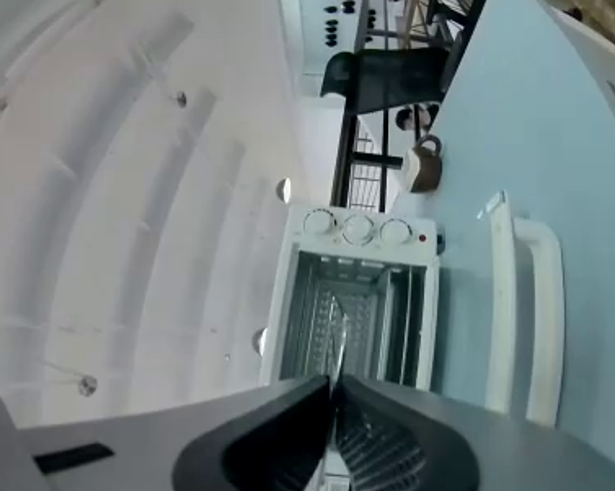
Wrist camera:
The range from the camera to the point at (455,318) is 0.33 m.
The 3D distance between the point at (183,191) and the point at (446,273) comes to 4.51 m.
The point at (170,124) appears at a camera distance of 3.50 m.
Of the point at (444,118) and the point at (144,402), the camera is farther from the point at (144,402).
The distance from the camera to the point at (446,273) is 0.38 m.
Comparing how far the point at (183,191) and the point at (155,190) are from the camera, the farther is the point at (183,191).
